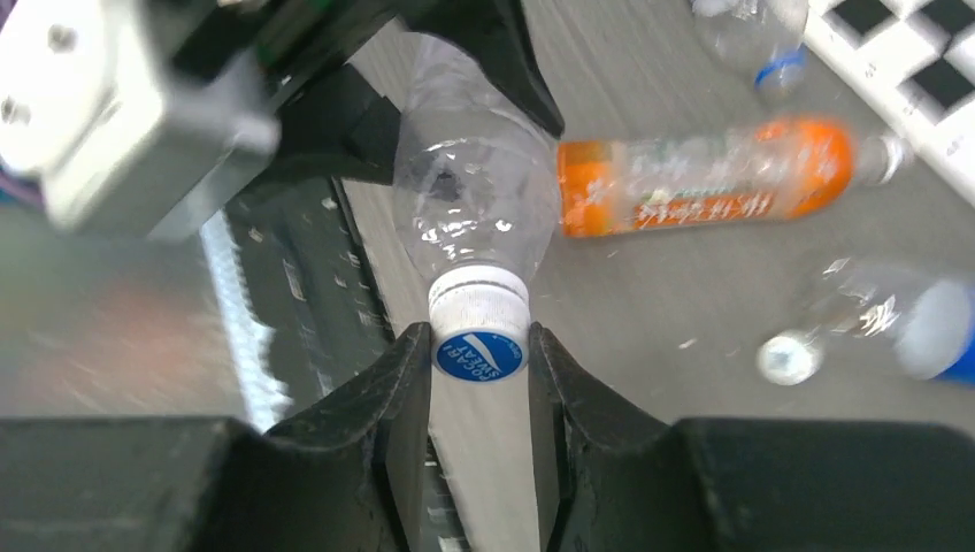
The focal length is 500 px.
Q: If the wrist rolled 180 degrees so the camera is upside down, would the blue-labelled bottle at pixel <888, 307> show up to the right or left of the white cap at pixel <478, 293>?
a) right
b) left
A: b) left
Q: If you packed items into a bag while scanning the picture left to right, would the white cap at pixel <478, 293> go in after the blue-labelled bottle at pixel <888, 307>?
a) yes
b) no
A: b) no
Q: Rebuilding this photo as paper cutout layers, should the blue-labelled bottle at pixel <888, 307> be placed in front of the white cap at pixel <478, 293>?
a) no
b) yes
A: a) no
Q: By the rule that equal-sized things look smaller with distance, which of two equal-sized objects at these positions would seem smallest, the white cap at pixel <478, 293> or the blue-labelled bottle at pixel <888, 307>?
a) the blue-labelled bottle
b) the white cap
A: a) the blue-labelled bottle
